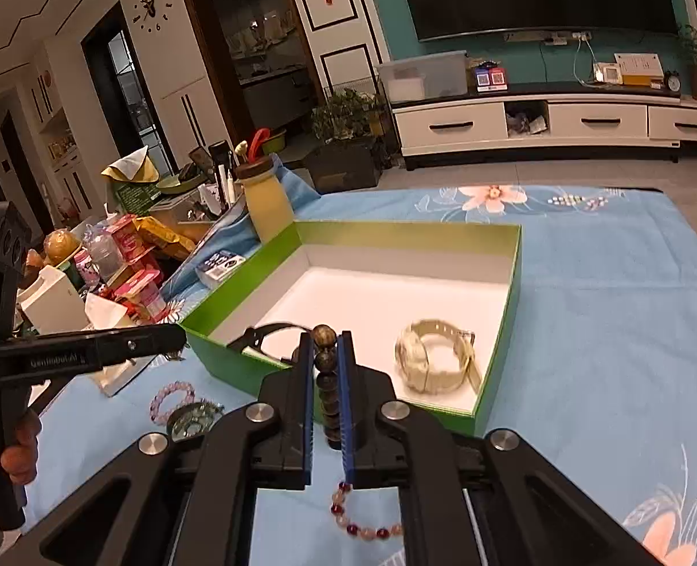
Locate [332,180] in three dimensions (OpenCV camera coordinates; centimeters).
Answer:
(-8.6, -57.2, 192.1)

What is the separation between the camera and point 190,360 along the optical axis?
37.5 cm

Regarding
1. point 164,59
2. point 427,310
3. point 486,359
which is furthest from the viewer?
point 164,59

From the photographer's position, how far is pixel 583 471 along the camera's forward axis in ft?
0.571

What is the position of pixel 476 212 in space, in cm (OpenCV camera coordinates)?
(19.0, -10.0, 48.9)

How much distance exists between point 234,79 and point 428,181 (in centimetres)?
189.0

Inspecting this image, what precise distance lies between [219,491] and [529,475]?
2.34 inches

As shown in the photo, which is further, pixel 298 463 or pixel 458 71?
pixel 458 71

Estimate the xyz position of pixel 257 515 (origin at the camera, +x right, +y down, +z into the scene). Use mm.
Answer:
(-63, 173, 212)

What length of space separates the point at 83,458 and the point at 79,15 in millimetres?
4299

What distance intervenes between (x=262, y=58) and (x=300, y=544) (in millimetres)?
4535

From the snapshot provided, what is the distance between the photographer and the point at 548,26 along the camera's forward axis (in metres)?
1.298

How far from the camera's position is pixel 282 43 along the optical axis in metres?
3.408

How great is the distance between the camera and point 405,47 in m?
1.733

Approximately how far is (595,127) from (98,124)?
4378mm

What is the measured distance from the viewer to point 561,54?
4.624 feet

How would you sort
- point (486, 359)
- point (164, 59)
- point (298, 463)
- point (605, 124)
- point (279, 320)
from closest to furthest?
point (298, 463) < point (486, 359) < point (279, 320) < point (605, 124) < point (164, 59)

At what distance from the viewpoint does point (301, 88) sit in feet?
11.622

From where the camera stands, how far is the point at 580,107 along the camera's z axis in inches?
52.15

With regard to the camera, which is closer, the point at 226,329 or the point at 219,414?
the point at 219,414

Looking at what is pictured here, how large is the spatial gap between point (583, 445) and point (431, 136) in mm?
1814

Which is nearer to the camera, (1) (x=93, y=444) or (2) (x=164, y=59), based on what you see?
(1) (x=93, y=444)

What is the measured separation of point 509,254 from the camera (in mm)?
320
